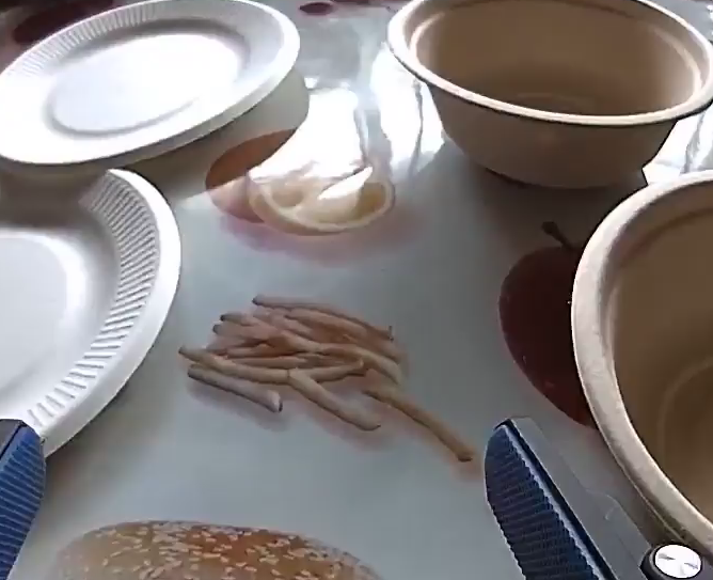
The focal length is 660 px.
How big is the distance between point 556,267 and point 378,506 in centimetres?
10.3

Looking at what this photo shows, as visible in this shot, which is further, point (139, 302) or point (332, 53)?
point (332, 53)

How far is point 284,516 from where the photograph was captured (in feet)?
0.530

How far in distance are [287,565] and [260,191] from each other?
0.496 feet

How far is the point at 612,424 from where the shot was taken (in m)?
0.123

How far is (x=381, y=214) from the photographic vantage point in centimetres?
24.1

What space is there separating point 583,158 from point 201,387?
142mm

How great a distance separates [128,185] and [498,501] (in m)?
0.192

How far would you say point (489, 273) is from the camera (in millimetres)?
217

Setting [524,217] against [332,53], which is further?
[332,53]

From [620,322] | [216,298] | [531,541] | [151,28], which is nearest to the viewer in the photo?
[531,541]

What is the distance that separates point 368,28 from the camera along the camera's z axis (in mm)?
357

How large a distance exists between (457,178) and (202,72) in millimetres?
153

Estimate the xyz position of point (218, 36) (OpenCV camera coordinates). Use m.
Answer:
(-0.076, -0.143, 0.346)

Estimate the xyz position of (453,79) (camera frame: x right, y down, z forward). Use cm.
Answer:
(4.2, -8.7, 26.6)

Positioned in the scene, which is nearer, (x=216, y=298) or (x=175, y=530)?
(x=175, y=530)

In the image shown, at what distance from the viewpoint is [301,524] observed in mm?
160

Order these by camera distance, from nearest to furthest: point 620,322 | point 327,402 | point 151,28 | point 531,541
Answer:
point 531,541
point 620,322
point 327,402
point 151,28

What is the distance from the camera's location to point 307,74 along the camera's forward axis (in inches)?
12.67

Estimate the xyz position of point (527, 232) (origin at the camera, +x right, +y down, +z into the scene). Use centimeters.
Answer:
(6.2, -2.0, 23.0)

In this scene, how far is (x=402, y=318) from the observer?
0.206 meters

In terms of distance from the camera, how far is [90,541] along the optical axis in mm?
156
